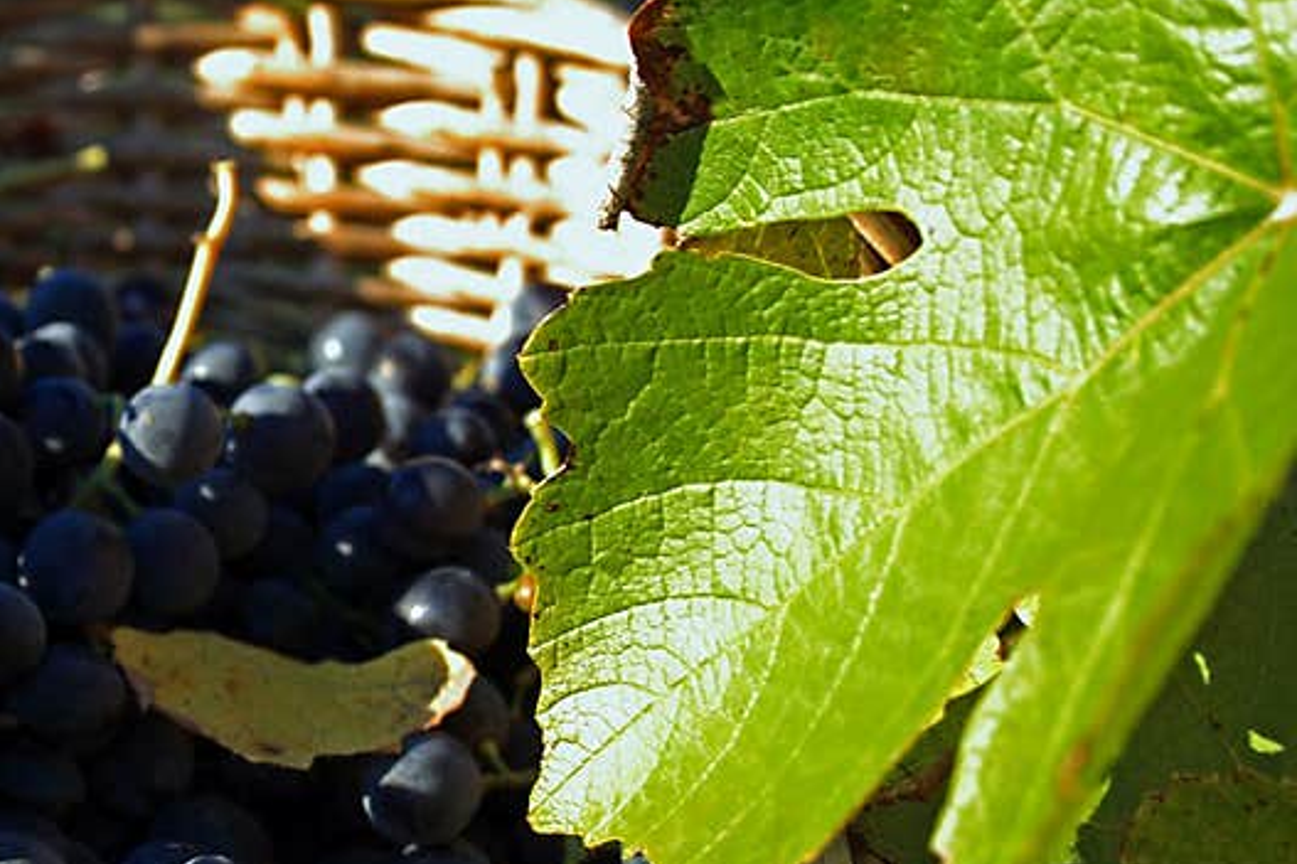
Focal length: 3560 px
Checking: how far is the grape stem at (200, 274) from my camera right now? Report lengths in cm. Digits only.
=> 47.6
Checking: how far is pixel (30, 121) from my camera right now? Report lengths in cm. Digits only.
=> 61.2
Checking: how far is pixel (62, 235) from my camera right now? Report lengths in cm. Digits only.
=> 61.2
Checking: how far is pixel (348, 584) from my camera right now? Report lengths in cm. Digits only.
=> 47.5
